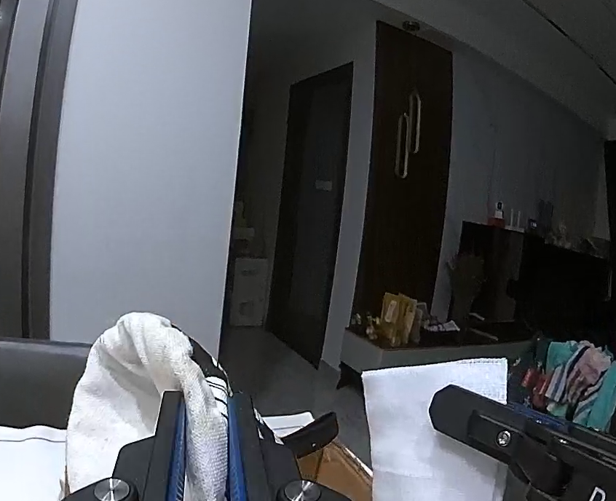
What's the 3D distance the surface at (475, 20) to the surface at (426, 17) (m)? Tell me briefly. Answer: roughly 0.49 m
depth of the surface at (426, 17)
[m] Tell me briefly. Answer: Looks like 2.48 m.
Distance from camera to the surface at (475, 20): does it exceed 6 m? (yes/no) Answer: no
depth from camera for the surface at (194, 119)
[m] Tell me briefly. Answer: Somewhere near 1.40 m.
Give me the depth of the surface at (377, 54). [m] Tell me briefly. Answer: It's about 2.62 m away.
what depth is the surface at (463, 350) at
[m] Tell me briefly. Answer: Approximately 2.71 m.
